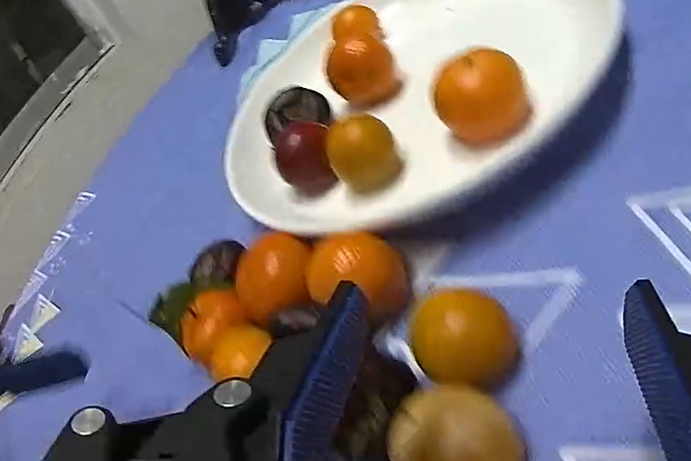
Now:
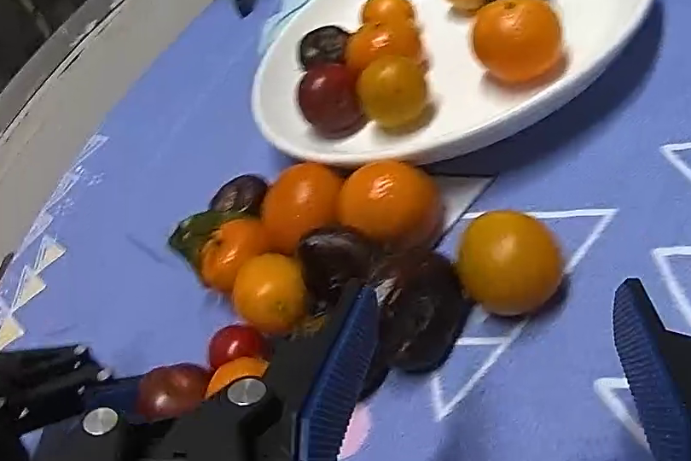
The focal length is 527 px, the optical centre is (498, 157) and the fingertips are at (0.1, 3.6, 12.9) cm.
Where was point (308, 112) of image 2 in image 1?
[277, 177]
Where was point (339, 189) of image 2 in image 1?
[306, 261]
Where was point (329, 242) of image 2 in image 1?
[296, 318]
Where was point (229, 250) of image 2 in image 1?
[206, 322]
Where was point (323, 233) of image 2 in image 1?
[291, 308]
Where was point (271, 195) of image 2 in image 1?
[243, 267]
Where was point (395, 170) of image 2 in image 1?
[358, 242]
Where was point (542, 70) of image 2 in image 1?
[505, 127]
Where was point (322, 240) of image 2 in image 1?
[290, 316]
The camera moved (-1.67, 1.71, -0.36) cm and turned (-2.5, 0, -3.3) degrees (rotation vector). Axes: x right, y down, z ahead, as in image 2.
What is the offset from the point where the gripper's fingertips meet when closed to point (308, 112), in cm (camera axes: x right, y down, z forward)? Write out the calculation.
Match in image 1: (277, 177)
Lens distortion: too large to triangulate
Depth by eye ≈ 27.3 cm
Right of the camera ≈ -10.3 cm
Down from the camera ≈ -2.4 cm
From the fingertips = (right, down, depth) - fingertips = (-10.3, -2.4, 27.3) - (0.1, 3.6, 12.9) = (-10.4, -6.0, 14.4) cm
Would the fingertips close on that exact spot? no
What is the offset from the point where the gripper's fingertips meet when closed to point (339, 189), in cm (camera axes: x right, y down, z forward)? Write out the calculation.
Match in image 1: (306, 261)
Lens distortion: too large to triangulate
Depth by eye ≈ 23.0 cm
Right of the camera ≈ -7.1 cm
Down from the camera ≈ 1.4 cm
From the fingertips = (right, down, depth) - fingertips = (-7.1, 1.4, 23.0) - (0.1, 3.6, 12.9) = (-7.2, -2.2, 10.1) cm
Would the fingertips close on that exact spot? no
